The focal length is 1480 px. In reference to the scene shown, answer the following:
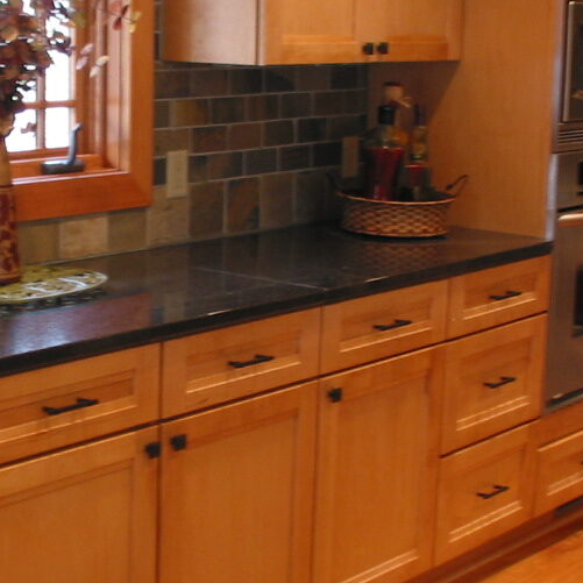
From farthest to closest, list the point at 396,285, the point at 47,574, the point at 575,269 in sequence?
the point at 575,269 → the point at 396,285 → the point at 47,574

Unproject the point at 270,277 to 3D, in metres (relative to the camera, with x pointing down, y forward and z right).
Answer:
(-0.03, 3.32, -0.05)

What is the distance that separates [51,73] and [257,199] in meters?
0.74

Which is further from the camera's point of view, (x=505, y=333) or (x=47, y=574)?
(x=505, y=333)

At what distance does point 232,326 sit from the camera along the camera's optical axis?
2965mm

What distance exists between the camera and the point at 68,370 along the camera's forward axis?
2.61 m

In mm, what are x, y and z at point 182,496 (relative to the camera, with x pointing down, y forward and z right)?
(407, 2933, -217)

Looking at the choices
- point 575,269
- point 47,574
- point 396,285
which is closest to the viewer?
point 47,574

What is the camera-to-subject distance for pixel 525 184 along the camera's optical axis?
4088mm

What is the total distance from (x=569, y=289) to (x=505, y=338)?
0.35 metres

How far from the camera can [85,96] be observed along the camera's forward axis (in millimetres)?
3570

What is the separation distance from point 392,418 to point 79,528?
3.33ft

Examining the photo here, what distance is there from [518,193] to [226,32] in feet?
3.45

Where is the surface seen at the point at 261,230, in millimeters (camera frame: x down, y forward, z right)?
(-164, 4009, -83)

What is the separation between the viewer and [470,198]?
4216 mm

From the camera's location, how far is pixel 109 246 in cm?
355

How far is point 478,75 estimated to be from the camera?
164 inches

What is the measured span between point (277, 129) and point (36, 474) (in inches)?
65.9

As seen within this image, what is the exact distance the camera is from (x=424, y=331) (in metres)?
3.56

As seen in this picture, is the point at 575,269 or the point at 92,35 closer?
the point at 92,35

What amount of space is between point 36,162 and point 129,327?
854mm

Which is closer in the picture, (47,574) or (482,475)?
(47,574)

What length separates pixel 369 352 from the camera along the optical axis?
3372 millimetres
